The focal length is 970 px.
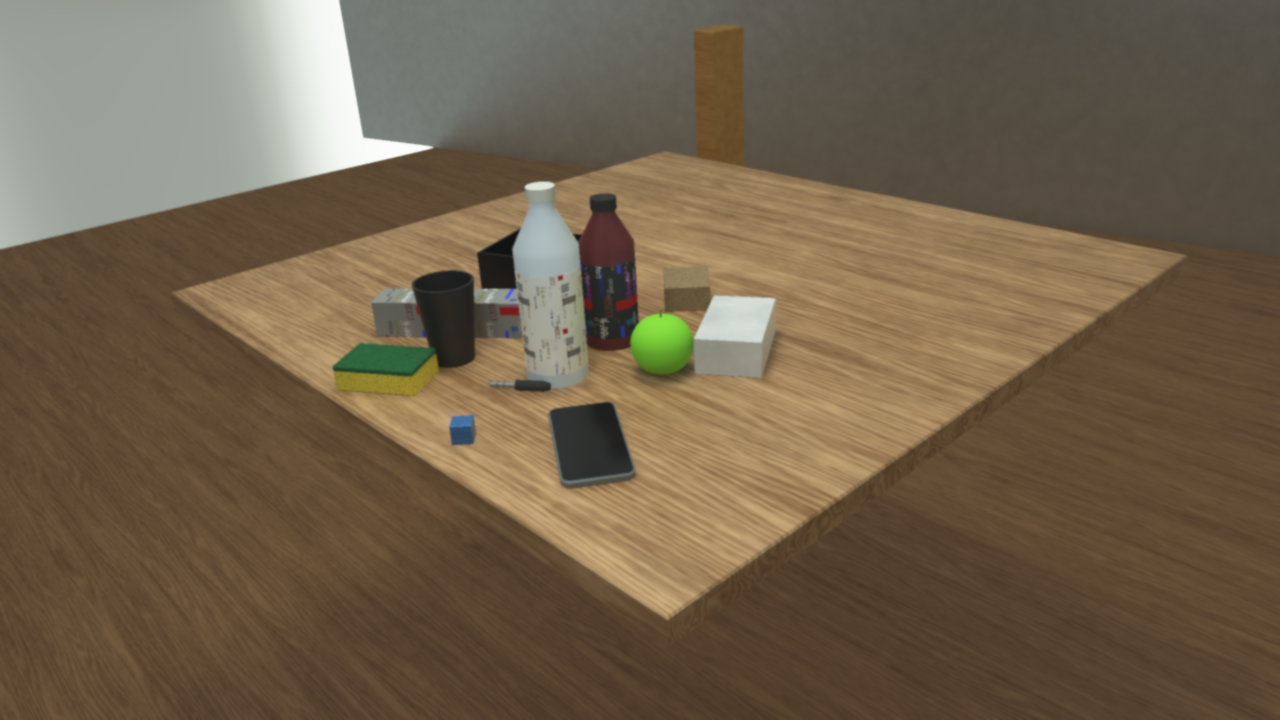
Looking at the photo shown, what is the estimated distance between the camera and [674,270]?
1.260 metres

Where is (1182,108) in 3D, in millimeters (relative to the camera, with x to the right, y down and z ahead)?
(2066, -958, 3691)

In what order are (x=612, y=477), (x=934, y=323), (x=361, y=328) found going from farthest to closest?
(x=361, y=328), (x=934, y=323), (x=612, y=477)

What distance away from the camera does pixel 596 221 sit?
3.534 ft

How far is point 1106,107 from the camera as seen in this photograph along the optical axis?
3837mm

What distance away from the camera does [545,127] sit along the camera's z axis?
5492 mm

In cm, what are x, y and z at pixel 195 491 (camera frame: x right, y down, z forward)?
(-118.1, 35.0, 257.7)

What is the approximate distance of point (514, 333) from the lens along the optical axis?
1168mm

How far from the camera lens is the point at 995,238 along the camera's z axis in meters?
1.404

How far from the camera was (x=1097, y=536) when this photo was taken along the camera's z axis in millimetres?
2208

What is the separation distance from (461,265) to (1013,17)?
129.50 inches

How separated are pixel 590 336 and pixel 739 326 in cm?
18.0

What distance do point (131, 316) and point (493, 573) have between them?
2333mm

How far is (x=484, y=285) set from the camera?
1.287 m

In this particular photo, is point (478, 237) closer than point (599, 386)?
No

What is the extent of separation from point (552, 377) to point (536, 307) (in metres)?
0.082

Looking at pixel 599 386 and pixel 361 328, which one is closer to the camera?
pixel 599 386
